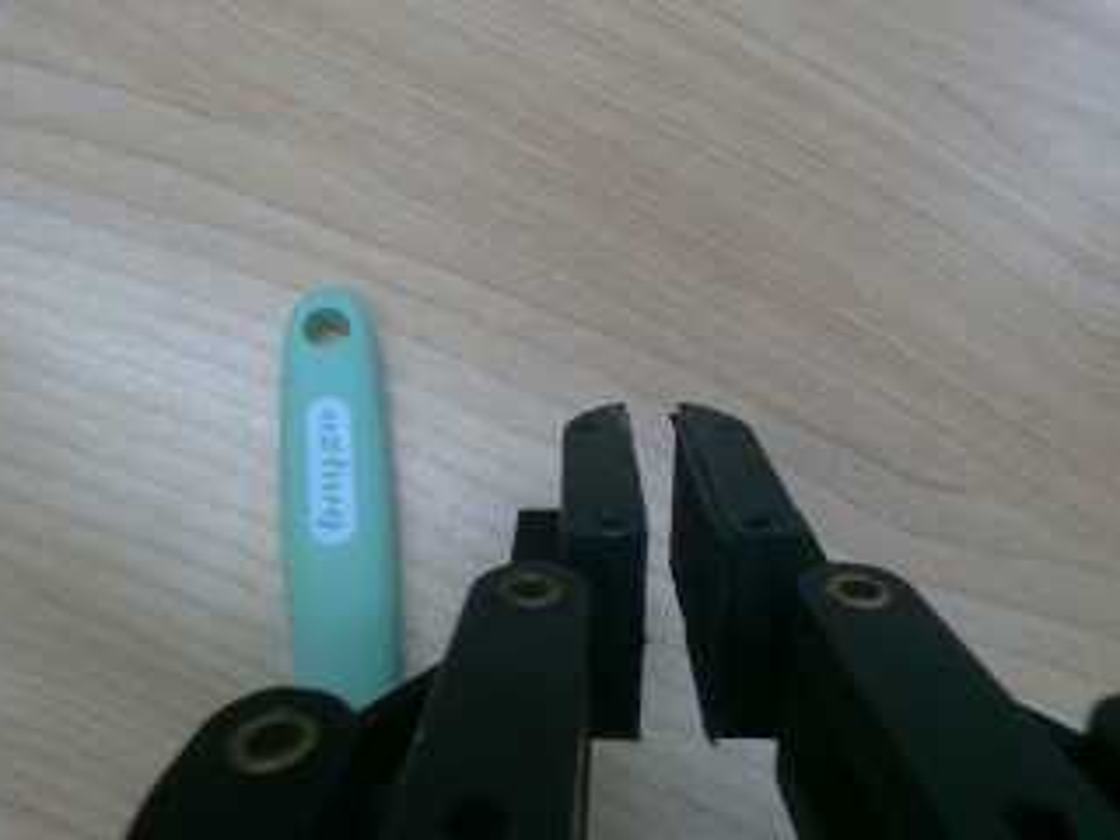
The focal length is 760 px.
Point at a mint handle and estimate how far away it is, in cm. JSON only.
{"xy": [334, 509], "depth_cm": 12.1}
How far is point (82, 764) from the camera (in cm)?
11.1
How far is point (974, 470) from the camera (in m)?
0.147
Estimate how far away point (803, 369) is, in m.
0.149
